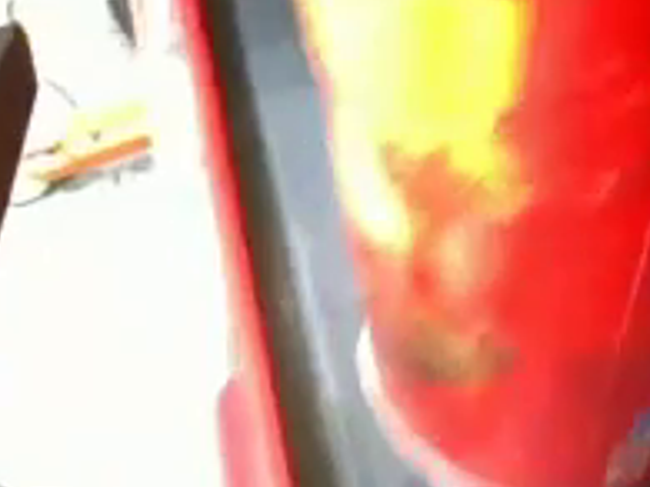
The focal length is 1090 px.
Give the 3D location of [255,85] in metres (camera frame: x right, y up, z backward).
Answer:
(-0.016, 0.037, -0.254)

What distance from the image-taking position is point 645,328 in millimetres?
129

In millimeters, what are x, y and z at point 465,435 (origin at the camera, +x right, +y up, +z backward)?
(22, -29, -172)

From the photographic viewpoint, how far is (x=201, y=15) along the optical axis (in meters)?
0.263

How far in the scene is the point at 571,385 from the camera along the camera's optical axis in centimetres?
14.3

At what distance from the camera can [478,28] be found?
8.7cm

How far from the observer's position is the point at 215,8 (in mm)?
265

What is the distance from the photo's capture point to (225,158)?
0.242 m

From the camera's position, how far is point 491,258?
0.119 metres

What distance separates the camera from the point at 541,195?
106 millimetres

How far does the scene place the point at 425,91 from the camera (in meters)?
0.099
